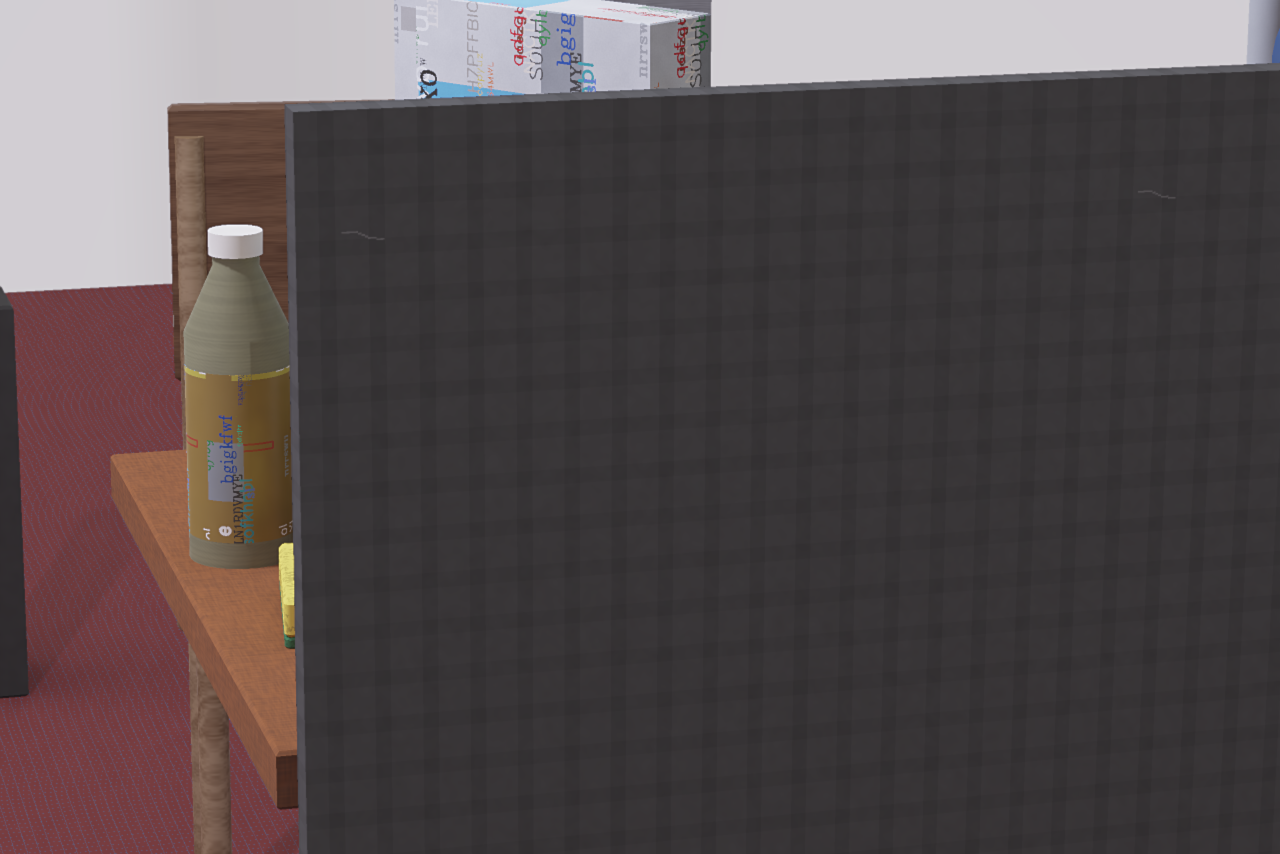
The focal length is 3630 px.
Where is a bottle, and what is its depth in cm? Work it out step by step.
Pixel: (237, 410)
Edges: (234, 225), (240, 568)
Size in pixels = √((240 − 234)² + (568 − 225)²) = 343 px
Real size ≈ 19.2 cm
Distance = focal length × real size ÷ size in pixels = 3630 × 19.2 ÷ 343 = 203.2 cm
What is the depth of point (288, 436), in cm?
202.9
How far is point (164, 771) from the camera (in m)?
4.17
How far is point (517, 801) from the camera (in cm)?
163.4
